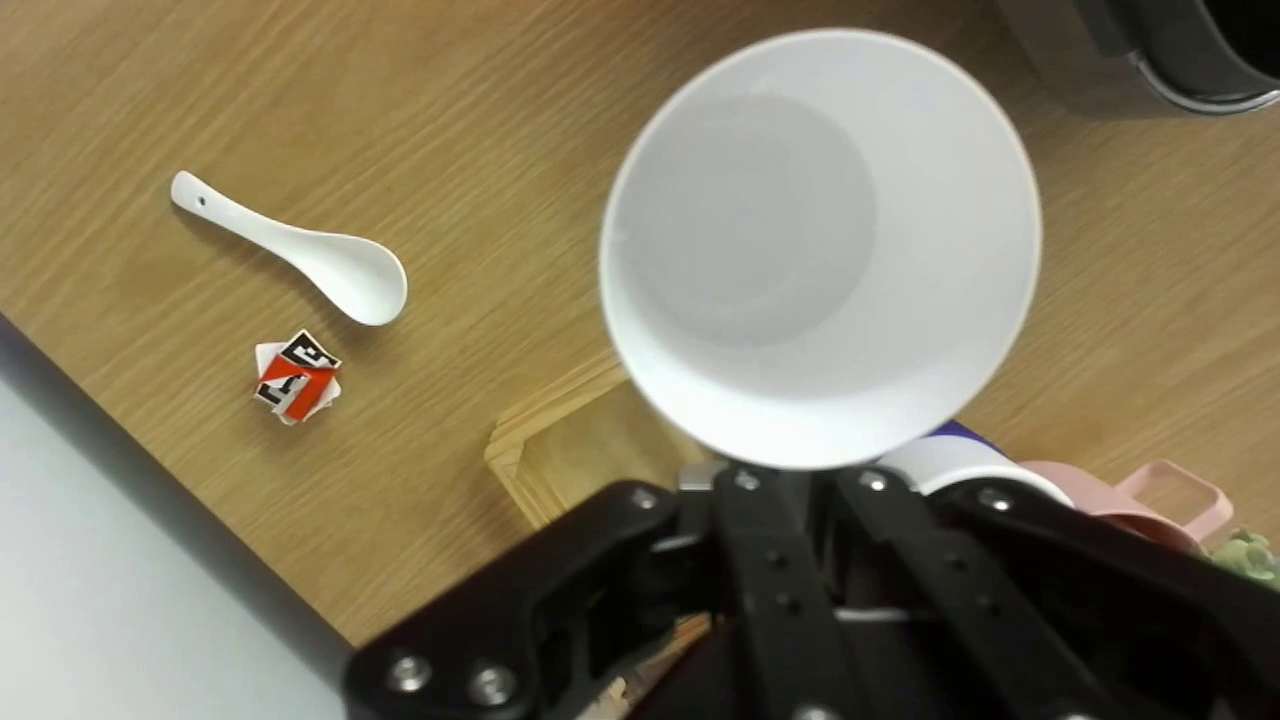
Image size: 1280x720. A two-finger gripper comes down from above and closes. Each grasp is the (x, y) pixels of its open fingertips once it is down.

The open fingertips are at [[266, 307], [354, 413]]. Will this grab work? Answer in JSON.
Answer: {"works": true}

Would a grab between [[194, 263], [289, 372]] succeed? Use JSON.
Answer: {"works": false, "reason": "finger_hits_object"}

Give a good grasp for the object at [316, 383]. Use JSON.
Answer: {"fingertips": [[259, 322], [343, 411]]}

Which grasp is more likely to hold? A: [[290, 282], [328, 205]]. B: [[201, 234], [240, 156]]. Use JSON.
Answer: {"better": "A", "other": "off_balance"}

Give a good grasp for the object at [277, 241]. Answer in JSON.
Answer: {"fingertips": [[285, 279], [317, 204]]}

